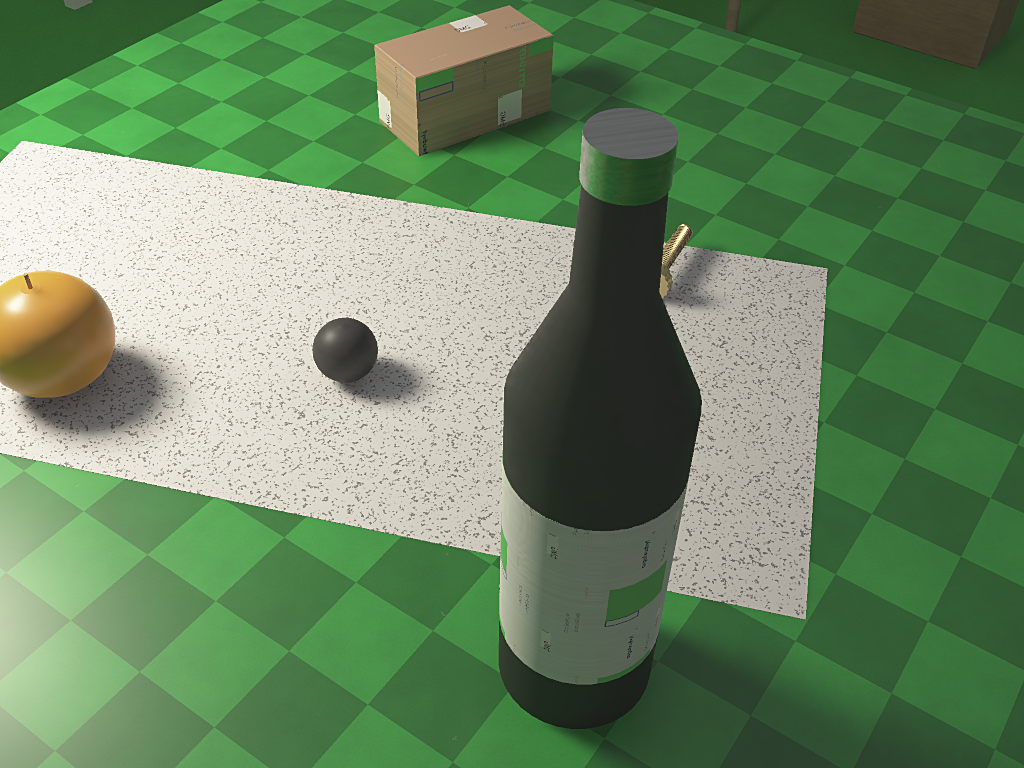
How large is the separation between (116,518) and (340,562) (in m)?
0.129

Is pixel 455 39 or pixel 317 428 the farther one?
pixel 455 39

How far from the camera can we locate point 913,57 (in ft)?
8.025

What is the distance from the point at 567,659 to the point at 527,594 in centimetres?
4.0

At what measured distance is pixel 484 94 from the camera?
0.885m

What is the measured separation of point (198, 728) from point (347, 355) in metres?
0.234

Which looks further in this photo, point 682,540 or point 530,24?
point 530,24

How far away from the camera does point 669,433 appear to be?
1.337 feet

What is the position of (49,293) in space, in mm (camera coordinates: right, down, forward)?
(-266, -52, 647)

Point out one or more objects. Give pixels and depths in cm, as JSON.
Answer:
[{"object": "ball", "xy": [345, 350], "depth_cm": 67.1}, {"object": "box", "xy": [464, 78], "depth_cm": 86.3}]

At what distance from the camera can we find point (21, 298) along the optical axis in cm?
64.2

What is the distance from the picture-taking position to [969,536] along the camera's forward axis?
62.2cm

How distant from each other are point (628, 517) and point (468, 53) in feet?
1.773

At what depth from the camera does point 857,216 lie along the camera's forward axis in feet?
2.750

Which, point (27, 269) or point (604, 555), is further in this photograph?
point (27, 269)

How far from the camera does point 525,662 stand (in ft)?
1.678

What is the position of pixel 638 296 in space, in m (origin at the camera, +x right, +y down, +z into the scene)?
(0.043, -0.030, 0.379)

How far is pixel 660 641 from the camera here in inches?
22.42
